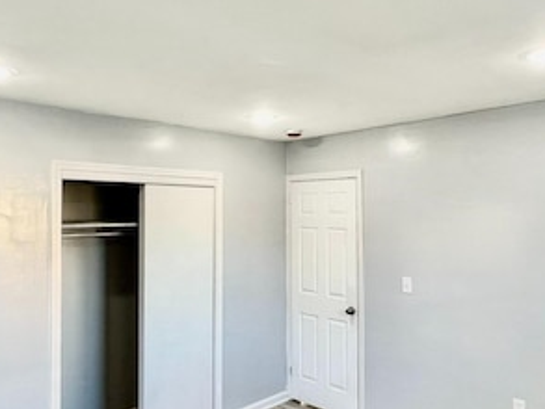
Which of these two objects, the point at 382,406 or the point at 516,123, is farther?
the point at 382,406

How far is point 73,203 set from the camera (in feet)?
12.8

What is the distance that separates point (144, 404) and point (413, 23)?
10.2ft

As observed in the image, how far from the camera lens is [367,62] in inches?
85.8

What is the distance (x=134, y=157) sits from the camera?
347 cm

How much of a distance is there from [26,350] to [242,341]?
1.70 m

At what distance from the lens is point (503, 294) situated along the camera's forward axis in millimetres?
3028

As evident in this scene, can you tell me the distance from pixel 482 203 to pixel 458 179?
24cm

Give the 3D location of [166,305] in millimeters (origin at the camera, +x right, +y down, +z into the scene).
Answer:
(-773, 756, 3656)

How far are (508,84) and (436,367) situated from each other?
2.00 meters

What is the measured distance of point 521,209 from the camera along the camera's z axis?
116 inches

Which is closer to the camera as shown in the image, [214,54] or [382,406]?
[214,54]

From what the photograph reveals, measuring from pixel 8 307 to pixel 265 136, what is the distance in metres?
2.27

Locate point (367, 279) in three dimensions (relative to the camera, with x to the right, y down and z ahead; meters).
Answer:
(0.78, 0.60, 3.81)

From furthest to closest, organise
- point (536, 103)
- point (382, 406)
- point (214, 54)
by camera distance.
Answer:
point (382, 406) > point (536, 103) > point (214, 54)

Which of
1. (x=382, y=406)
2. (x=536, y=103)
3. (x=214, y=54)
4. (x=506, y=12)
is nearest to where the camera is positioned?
(x=506, y=12)

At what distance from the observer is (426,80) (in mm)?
2465

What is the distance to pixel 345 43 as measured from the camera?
194 cm

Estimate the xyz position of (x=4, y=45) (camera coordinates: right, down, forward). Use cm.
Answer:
(-107, -64, 202)

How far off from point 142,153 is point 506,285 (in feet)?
8.66

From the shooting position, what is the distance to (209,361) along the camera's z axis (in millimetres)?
3881

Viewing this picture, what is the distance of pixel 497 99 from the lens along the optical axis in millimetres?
2857

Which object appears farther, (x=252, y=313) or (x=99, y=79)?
(x=252, y=313)
